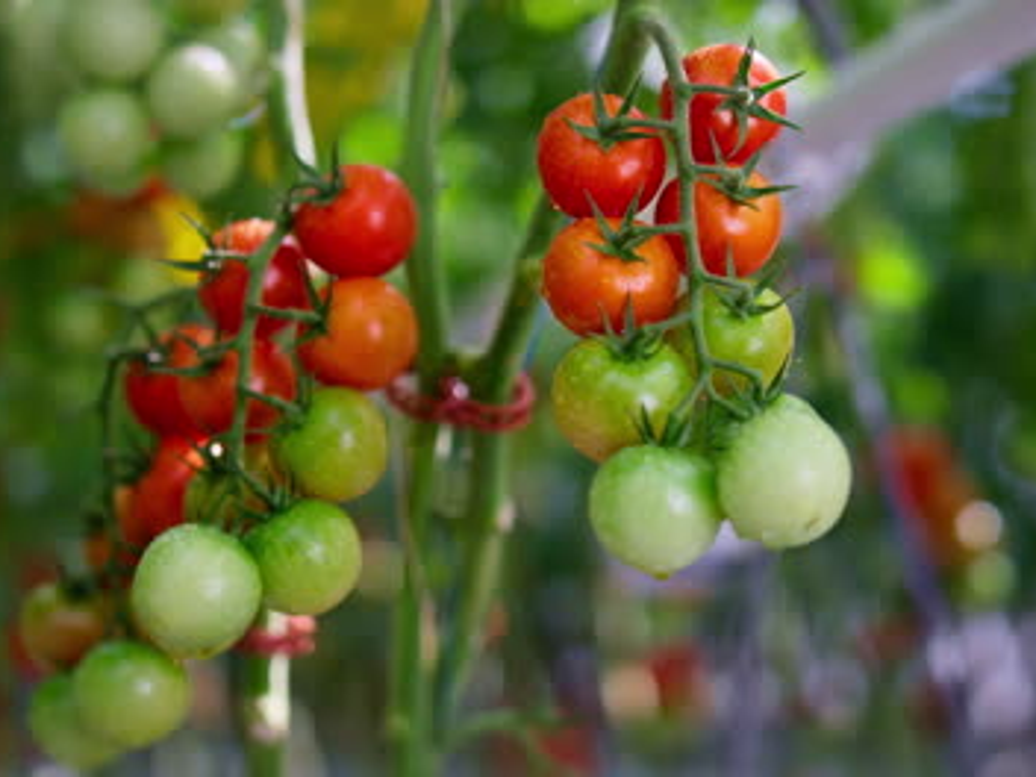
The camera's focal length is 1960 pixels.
- Is the gap between the camera and the ripe red tomato at (607, 281) smaller than 22 cm?
= no
- Which is the far one, pixel (286, 472) or pixel (769, 445)?
= pixel (286, 472)
- So how far is the green cherry tomato at (784, 475) from the ripe red tomato at (607, 281) in cm? Number only.
= 5.8
- How far does the camera sit from pixel (754, 348) in cm? Number only.
= 42.2
